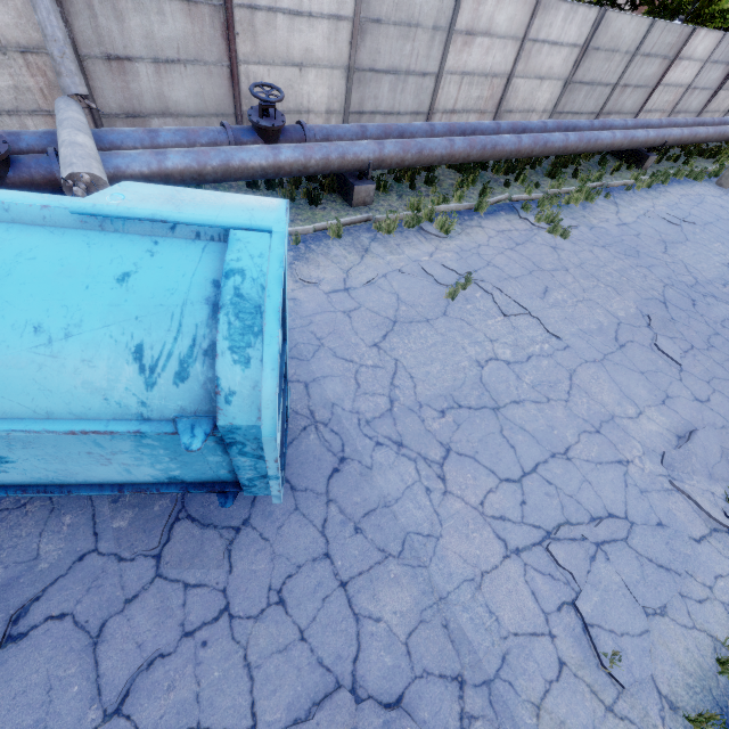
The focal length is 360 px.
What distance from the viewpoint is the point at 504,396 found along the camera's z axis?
219 inches

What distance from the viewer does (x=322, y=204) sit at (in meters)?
8.41

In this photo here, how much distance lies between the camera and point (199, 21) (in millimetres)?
7211

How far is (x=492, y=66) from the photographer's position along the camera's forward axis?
36.1 ft

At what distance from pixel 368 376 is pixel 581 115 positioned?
1587 centimetres

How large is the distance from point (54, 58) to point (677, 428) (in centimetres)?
1145

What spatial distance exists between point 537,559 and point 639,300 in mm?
6620

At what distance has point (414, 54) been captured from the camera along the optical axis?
9641 millimetres

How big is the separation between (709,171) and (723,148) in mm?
3745

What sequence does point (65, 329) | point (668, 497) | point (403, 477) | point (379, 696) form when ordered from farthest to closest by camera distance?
1. point (668, 497)
2. point (403, 477)
3. point (379, 696)
4. point (65, 329)

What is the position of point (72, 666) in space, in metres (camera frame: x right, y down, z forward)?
(-2.40, 2.48, 2.99)

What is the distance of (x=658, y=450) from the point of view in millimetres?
5375

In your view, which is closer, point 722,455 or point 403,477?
point 403,477

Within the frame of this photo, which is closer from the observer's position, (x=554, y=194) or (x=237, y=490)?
(x=237, y=490)

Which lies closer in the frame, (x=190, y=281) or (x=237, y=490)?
(x=190, y=281)

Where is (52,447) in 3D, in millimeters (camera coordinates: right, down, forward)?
(-2183, 579, 2555)

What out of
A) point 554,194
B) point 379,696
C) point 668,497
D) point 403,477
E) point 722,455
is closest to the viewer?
point 379,696

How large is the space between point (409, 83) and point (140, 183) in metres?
10.5

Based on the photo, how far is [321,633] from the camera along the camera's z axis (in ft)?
11.1

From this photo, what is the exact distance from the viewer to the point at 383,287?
6.80 m

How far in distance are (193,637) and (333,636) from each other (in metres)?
1.24

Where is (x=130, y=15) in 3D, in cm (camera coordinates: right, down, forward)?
(-431, -643, 671)

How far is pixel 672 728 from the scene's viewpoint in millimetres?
3346
